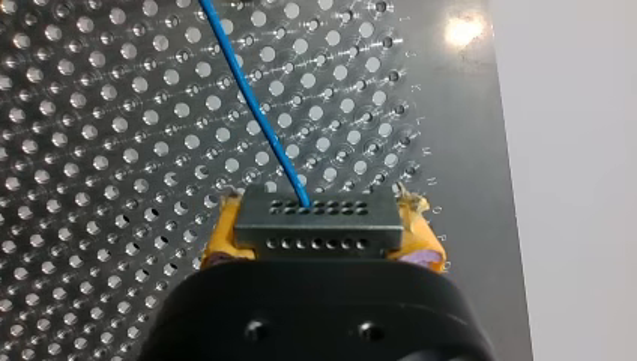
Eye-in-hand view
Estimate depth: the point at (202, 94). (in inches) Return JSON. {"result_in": 10.8}
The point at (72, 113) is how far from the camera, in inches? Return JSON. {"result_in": 11.0}
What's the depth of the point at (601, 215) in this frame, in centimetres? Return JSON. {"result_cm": 30.1}
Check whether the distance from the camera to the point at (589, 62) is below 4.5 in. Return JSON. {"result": false}
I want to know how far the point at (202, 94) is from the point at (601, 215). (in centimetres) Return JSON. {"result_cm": 27.2}
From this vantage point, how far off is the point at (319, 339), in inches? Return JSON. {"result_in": 2.9}
